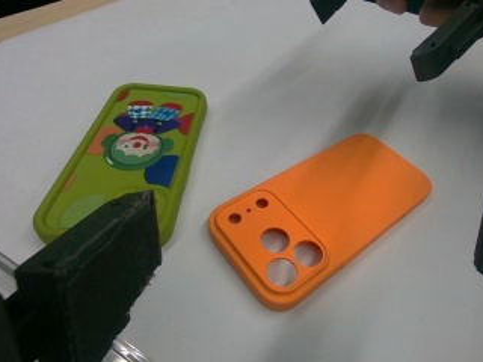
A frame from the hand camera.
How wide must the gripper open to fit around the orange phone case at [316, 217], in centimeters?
Approx. 8 centimeters.
